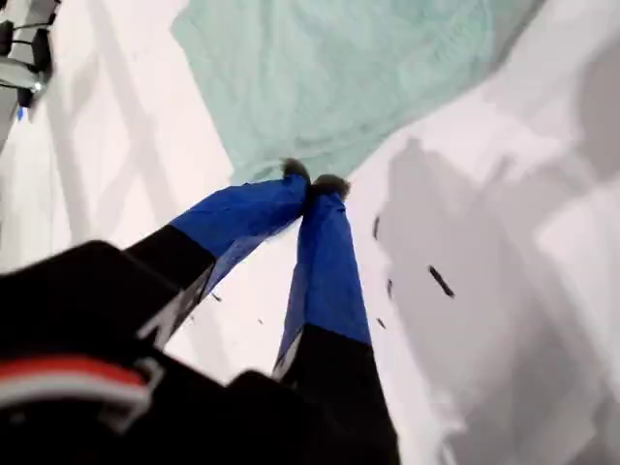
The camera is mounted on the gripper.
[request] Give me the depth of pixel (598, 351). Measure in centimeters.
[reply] The estimated depth of pixel (598, 351) from the camera is 17.3 cm.
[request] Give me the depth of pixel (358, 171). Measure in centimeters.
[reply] The estimated depth of pixel (358, 171) from the camera is 25.4 cm.
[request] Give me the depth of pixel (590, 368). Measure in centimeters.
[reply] The estimated depth of pixel (590, 368) from the camera is 17.4 cm.
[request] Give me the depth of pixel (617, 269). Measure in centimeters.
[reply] The estimated depth of pixel (617, 269) from the camera is 17.0 cm.
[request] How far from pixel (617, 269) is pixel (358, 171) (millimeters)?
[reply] Pixel (617, 269) lies at a distance from pixel (358, 171) of about 126 mm.
